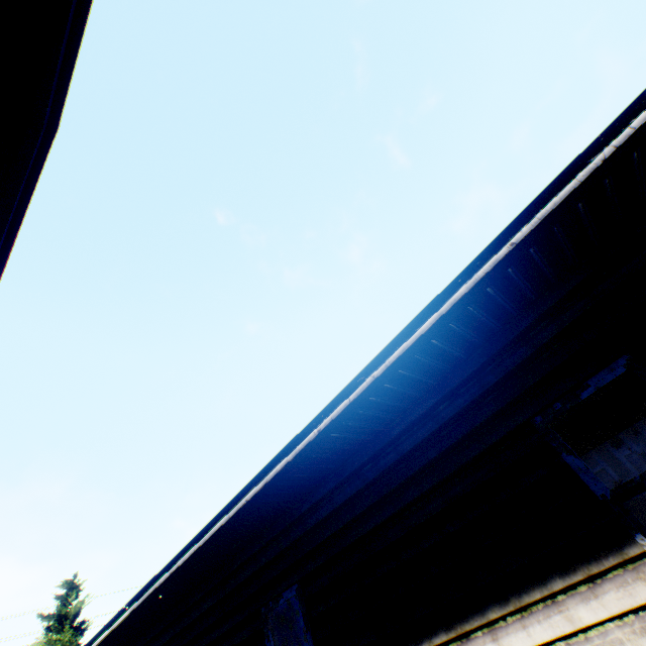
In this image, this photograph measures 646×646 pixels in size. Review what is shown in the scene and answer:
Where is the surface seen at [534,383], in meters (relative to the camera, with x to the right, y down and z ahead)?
(2.16, 0.61, 3.30)

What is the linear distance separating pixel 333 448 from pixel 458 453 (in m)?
1.56

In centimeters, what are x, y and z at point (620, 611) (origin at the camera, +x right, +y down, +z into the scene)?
(226, 219, 246)

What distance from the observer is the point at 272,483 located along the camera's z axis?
13.4 ft

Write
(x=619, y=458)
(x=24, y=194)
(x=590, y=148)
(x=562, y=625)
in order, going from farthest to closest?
1. (x=619, y=458)
2. (x=24, y=194)
3. (x=562, y=625)
4. (x=590, y=148)

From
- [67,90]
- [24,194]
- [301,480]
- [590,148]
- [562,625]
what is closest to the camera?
[590,148]

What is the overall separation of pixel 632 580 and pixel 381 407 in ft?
7.95

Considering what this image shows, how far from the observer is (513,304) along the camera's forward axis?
11.3 feet

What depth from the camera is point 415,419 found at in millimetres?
4133

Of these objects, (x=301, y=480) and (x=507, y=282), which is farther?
(x=301, y=480)

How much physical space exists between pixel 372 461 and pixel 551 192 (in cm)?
364

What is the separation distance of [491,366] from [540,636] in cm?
234

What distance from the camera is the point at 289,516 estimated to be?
523cm

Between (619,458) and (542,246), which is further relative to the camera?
(619,458)

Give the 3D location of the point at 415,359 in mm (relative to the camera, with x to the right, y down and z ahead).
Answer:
(1006, 401, 3520)

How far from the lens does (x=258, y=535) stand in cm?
562

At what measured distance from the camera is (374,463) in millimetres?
4371

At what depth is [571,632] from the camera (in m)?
2.61

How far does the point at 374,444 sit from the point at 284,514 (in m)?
2.18

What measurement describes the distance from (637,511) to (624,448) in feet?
5.48

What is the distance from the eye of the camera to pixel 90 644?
250 inches

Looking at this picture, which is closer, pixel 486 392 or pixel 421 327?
pixel 421 327

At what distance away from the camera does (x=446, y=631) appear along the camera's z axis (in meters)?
3.22
